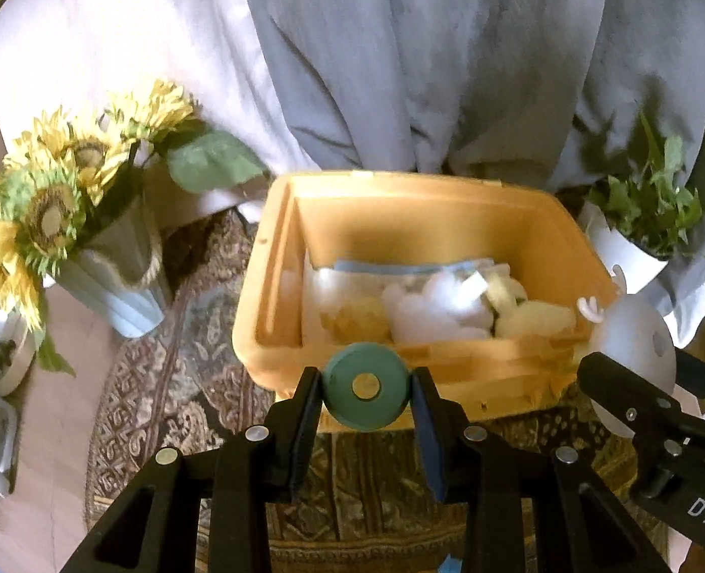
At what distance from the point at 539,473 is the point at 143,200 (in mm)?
357

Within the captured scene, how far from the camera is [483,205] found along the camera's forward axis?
1.069 feet

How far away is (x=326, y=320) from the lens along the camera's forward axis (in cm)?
31.7

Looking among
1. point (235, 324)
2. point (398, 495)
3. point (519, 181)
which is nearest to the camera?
point (235, 324)

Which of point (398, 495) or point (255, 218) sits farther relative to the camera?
point (255, 218)

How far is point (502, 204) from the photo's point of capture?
325mm

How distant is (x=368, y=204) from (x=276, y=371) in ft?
0.700

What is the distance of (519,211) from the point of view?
32.8 cm

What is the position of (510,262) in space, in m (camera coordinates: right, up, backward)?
(0.215, 0.034, -0.381)

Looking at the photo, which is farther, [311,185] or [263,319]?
[311,185]

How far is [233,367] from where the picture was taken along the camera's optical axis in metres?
0.303

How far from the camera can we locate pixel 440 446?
0.233 ft

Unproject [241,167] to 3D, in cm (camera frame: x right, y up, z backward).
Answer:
(-11.8, 12.5, -29.4)

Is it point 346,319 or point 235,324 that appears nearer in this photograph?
point 235,324

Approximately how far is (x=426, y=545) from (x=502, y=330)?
232mm

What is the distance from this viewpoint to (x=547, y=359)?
178 mm

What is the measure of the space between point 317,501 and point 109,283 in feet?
0.944

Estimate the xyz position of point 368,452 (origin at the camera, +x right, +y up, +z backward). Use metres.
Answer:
(0.013, -0.159, -0.265)

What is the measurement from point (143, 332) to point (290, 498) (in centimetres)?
33.5

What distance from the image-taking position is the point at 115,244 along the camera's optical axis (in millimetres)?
225

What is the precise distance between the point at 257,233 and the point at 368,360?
0.161m

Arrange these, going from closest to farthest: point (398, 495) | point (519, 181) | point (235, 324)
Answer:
point (235, 324) → point (398, 495) → point (519, 181)

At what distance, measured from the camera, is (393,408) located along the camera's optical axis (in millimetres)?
107
